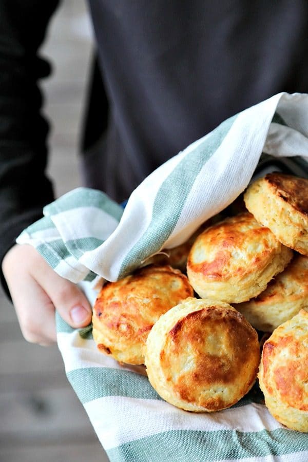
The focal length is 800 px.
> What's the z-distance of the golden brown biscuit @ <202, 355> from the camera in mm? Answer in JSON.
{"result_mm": 478}
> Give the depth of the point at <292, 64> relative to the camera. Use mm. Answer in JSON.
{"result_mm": 589}
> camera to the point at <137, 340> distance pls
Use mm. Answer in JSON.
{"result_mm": 503}
